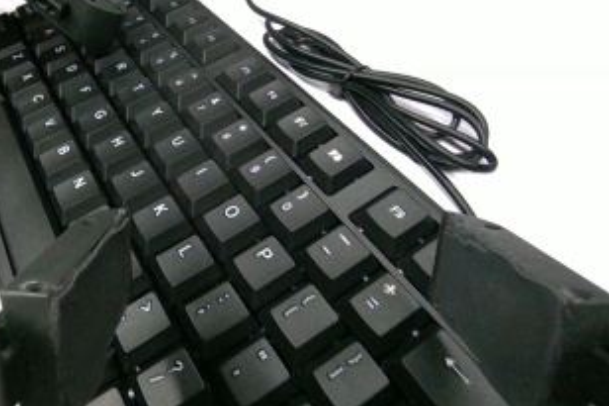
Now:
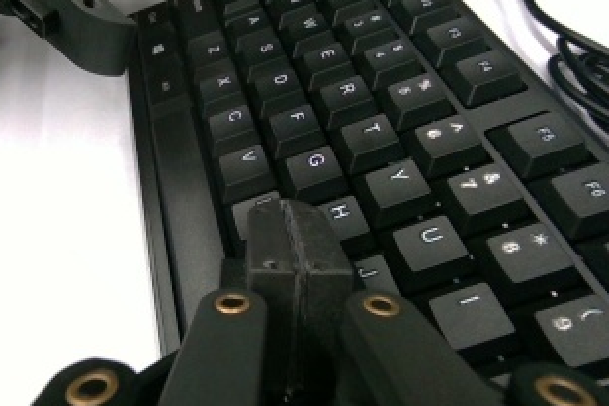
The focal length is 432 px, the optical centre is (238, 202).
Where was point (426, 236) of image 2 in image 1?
[176, 144]
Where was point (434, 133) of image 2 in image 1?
[180, 83]
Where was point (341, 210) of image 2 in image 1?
[120, 142]
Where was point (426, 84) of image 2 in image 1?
[175, 55]
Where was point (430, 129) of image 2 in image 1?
[178, 81]
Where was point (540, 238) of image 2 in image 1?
[245, 129]
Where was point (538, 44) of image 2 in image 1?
[258, 30]
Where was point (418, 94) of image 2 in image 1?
[170, 61]
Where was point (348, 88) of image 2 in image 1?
[123, 66]
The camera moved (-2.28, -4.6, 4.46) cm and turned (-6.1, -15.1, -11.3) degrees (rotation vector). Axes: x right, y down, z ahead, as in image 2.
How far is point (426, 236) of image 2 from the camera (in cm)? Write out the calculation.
Same point in image 1: (176, 144)
Lens distortion: small
Corrected for the turn = (176, 144) rotated by (6.1, 15.1, 11.3) degrees = (307, 96)
Shift in y = 96 - 236 = -140 px
Pixels from centre = 96 - 202 = -106 px
Depth = (focal length * move down - pixels from centre * move ahead) / shift = (432 * (-4.6) - (-106) * 4.46) / (-140) = (-1987.2 - (-472.76)) / (-140) = -1514.44 / (-140) = 10.8 cm
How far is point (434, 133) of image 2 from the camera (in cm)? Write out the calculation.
Same point in image 1: (180, 83)
Lens distortion: small
Corrected for the turn = (180, 83) rotated by (6.1, 15.1, 11.3) degrees = (324, 33)
Shift in x = 324 - 434 = -110 px
Pixels from centre = 324 - 238 = 86 px
Depth = (focal length * move right - pixels from centre * move ahead) / shift = (432 * (-2.28) - 86 * 4.46) / (-110) = (-984.96 - 383.56) / (-110) = -1368.52 / (-110) = 12.4 cm
